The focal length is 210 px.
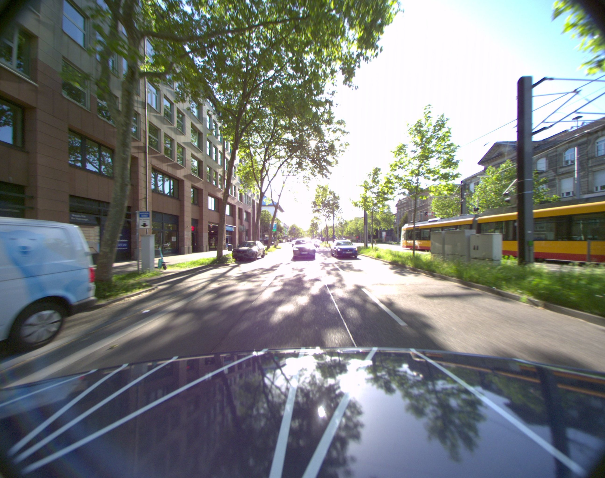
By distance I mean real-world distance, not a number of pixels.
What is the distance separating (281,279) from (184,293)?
3635mm

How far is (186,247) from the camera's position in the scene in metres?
20.9

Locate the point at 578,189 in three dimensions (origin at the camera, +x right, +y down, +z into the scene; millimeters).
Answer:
(31249, -5907, 24193)

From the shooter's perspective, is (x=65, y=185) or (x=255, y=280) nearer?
(x=255, y=280)

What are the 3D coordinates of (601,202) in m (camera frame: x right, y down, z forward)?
(13.18, -1.73, 9.39)

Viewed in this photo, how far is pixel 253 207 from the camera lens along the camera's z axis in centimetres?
4878

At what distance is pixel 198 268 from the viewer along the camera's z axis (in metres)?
11.9

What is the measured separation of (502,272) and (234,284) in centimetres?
918

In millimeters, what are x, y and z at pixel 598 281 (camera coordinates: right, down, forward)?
(5650, 771, 4077)

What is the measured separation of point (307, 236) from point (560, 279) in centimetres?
1677

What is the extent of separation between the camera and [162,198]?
18.2 meters

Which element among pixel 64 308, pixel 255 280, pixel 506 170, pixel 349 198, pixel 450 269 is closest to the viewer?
pixel 64 308

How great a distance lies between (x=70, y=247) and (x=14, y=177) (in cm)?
1027

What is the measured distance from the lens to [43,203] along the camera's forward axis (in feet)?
32.0

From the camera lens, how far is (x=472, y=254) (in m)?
9.62

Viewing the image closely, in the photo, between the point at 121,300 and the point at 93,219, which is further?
the point at 93,219

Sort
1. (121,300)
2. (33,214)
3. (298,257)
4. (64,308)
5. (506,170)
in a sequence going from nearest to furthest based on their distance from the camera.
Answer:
1. (64,308)
2. (121,300)
3. (33,214)
4. (298,257)
5. (506,170)

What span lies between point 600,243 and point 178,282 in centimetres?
1832

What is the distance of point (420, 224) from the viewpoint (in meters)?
23.6

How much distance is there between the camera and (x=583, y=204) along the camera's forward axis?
393 inches

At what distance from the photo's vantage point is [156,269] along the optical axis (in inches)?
398

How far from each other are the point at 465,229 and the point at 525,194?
243 cm
